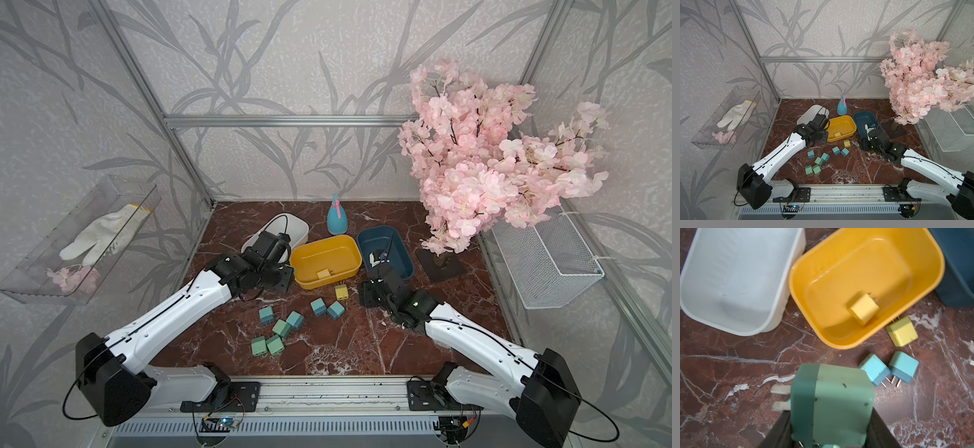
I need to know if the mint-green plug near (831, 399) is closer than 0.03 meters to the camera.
no
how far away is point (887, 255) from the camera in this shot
0.263 meters
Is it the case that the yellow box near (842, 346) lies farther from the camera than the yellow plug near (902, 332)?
no
